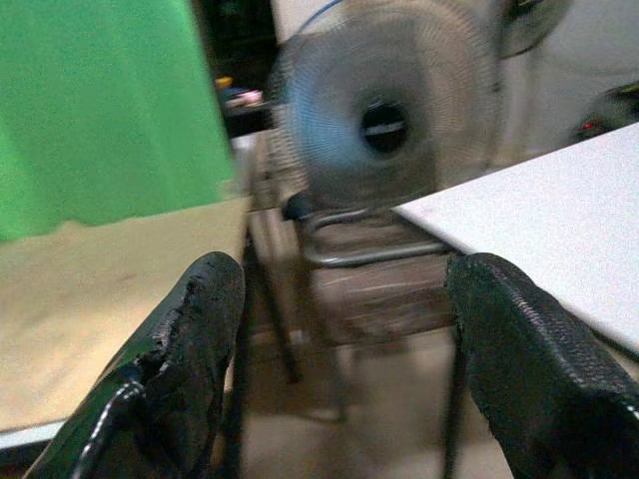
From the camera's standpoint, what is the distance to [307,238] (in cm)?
93.9

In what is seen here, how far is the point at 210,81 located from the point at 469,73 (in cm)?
54.5

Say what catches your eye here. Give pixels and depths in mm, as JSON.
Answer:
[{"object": "fan", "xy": [384, 114], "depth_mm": 790}]

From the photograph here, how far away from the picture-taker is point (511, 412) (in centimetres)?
7.3

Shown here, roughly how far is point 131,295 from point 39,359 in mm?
85

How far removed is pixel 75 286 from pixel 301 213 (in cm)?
61.3

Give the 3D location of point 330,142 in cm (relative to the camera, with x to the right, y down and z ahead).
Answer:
(2.1, -19.0, 82.4)

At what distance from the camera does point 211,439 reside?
7.6 centimetres

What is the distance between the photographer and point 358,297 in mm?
772

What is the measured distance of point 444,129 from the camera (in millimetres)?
812

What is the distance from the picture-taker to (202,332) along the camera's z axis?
0.246 ft

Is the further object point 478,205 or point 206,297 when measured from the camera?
point 478,205

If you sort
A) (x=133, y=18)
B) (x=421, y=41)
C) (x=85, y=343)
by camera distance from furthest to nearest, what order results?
(x=421, y=41) > (x=133, y=18) > (x=85, y=343)

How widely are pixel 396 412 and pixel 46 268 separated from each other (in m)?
0.767

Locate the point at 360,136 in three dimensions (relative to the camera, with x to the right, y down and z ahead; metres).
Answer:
(0.081, -0.199, 0.809)

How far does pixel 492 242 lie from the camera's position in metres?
0.381

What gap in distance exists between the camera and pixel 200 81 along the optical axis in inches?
18.61

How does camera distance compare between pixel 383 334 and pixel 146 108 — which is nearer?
pixel 146 108
